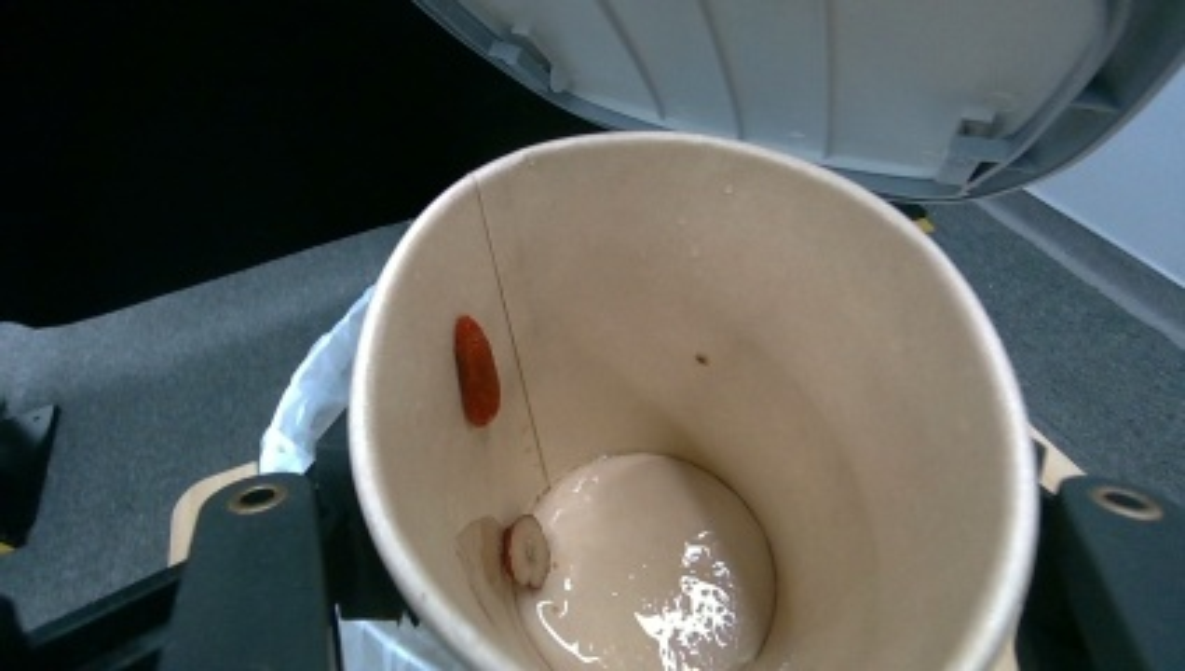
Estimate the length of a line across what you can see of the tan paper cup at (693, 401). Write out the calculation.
Physical size ~ 7.6 cm
Opposite edges: (353, 399), (1021, 404)
Size in pixels = sqrt((1021 - 353)**2 + (404 - 399)**2) = 668 px
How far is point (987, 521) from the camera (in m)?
0.066
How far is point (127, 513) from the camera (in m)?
1.134
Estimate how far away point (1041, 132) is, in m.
0.140
